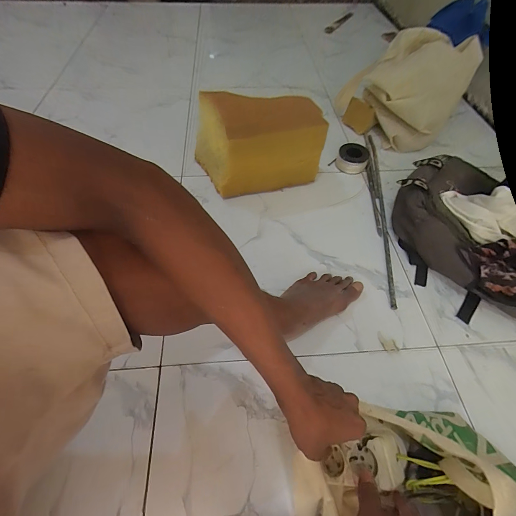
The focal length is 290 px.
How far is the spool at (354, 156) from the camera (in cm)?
80.5
